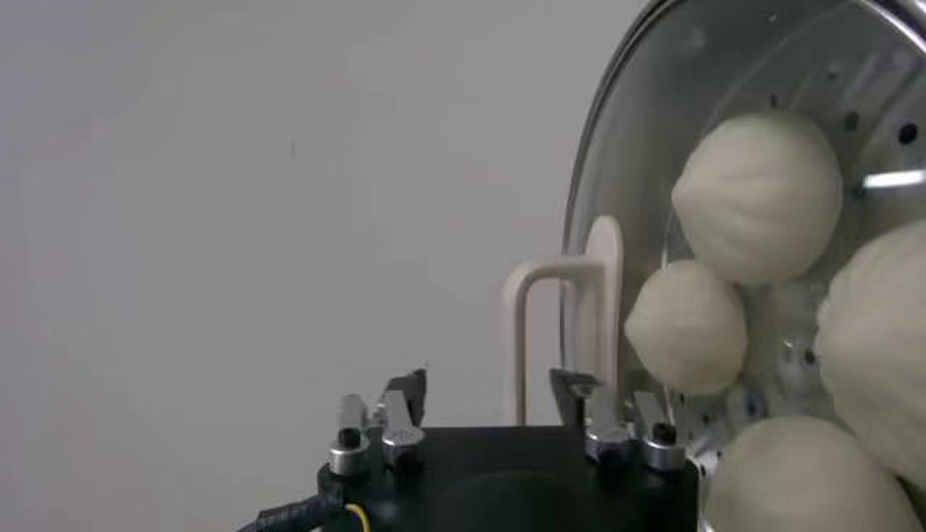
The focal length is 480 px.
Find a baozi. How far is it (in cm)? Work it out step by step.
Position in the image: (757, 192)
Opposite edges: (743, 116), (772, 280)
Apparent span = sqrt((772 - 743)**2 + (280 - 116)**2) = 167 px
True span ~ 7.2 cm
Distance = focal length * true span / apparent span = 480 * 7.2 / 167 = 20.7 cm
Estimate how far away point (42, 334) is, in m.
0.510
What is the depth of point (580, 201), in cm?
32.0
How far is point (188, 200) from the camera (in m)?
0.499
